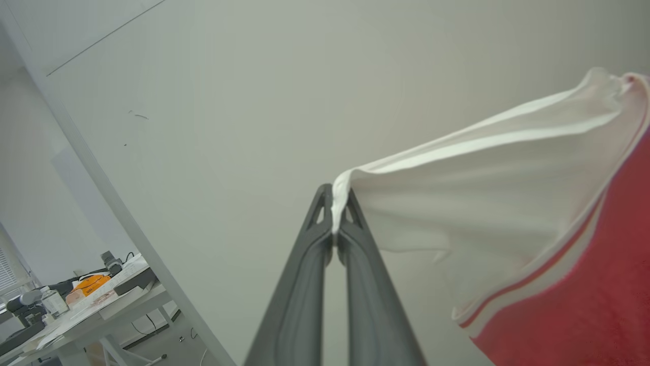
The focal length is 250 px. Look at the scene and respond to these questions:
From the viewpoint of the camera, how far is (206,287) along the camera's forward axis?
449 millimetres

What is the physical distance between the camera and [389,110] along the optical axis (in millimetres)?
404

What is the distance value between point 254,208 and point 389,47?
33.8 centimetres

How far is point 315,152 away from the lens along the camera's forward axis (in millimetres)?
405

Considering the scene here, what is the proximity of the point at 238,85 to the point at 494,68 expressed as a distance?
1.378 ft

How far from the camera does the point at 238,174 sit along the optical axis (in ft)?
1.318

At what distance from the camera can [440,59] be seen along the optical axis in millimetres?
395

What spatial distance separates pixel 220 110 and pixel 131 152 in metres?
0.159

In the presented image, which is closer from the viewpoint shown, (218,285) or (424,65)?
(424,65)

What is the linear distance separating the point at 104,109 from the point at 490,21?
0.631 meters

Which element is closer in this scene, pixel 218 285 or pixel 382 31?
pixel 382 31

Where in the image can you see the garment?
(584, 284)

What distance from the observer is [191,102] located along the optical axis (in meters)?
0.378

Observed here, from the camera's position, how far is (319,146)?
0.404m

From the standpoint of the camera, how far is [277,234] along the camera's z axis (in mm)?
432

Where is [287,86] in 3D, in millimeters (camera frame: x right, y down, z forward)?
(-56, -134, 375)

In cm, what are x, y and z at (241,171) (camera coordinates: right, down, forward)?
(-13.5, -0.5, 40.2)
